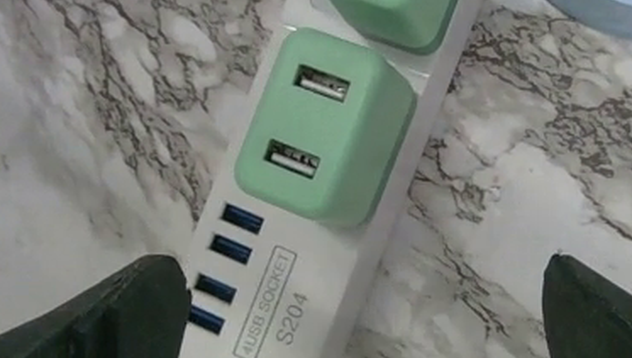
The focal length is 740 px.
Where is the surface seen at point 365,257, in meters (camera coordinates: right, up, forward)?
(0.015, -0.023, 0.215)

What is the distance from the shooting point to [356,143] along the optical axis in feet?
0.532

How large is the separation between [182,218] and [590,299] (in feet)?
0.552

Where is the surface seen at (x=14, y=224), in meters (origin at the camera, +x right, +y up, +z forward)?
(-0.106, -0.016, 0.272)

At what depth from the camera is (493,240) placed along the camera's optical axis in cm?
22.5

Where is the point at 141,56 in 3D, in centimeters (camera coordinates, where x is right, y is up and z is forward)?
(-6.0, 4.3, 26.3)

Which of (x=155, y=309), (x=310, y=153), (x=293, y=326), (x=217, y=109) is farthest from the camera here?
(x=217, y=109)

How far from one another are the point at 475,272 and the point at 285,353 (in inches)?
2.51

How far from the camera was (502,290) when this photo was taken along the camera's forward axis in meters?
0.223

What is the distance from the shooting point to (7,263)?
0.271 m

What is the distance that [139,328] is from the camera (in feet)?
0.416

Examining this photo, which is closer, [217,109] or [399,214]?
[399,214]

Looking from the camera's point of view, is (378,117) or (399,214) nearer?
(378,117)

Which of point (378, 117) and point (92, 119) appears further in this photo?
point (92, 119)

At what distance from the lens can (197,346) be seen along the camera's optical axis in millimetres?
217

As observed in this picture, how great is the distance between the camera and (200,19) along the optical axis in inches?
10.15

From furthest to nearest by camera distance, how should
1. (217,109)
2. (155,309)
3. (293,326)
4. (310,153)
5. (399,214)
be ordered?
(217,109)
(399,214)
(293,326)
(310,153)
(155,309)

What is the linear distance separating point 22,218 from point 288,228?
0.371ft

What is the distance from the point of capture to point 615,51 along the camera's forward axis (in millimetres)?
219

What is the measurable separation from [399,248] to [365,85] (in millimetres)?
85

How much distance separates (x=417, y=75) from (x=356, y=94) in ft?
0.149

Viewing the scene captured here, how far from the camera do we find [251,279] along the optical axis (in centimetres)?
21.3

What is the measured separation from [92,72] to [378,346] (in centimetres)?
13.9
